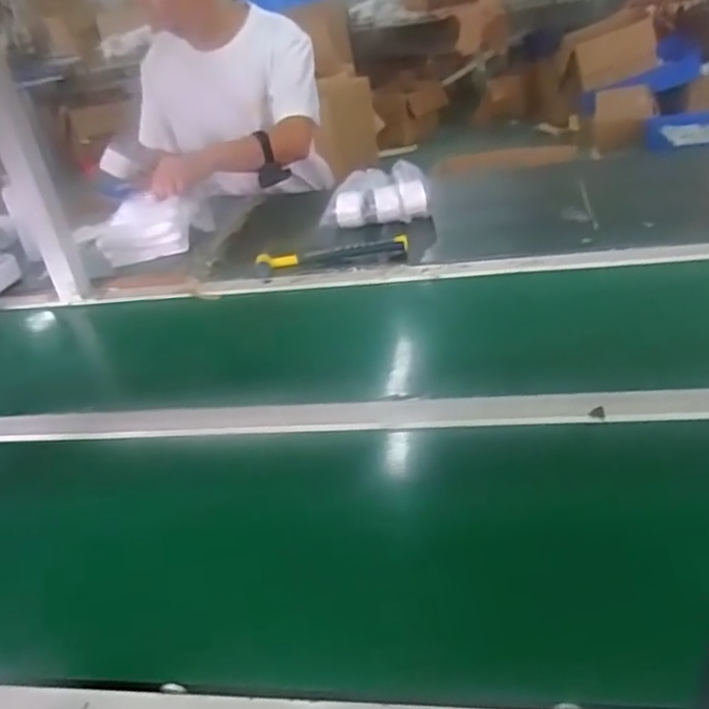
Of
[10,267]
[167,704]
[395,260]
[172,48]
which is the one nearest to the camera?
[167,704]

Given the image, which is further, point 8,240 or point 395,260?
point 8,240

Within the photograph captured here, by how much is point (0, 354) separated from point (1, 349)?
0.01 meters

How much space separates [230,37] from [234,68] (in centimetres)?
6.0

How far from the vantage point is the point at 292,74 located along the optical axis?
146.2 centimetres

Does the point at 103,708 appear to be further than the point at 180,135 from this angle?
No

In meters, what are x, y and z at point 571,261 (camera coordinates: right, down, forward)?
(0.320, -0.137, 1.009)

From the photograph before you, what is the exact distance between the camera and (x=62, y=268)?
1072 mm

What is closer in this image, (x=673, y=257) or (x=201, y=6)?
(x=673, y=257)

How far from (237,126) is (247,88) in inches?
3.28

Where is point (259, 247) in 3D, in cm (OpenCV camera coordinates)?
(-22.3, -25.2, 158.7)

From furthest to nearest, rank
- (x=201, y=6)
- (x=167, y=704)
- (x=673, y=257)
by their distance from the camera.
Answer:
(x=201, y=6) → (x=673, y=257) → (x=167, y=704)

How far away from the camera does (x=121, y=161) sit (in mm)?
1364

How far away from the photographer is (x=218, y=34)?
1.43 metres

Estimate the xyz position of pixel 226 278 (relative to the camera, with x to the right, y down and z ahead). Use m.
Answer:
(-0.206, -0.123, 1.093)

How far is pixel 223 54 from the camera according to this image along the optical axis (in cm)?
147.5

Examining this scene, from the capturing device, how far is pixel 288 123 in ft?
4.80

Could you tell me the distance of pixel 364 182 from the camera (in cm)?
123.3

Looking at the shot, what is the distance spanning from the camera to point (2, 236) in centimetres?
137.6

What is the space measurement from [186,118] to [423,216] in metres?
0.71

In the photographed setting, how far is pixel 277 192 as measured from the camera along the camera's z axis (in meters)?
1.57

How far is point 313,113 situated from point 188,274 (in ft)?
2.03

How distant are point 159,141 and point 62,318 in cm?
65.9
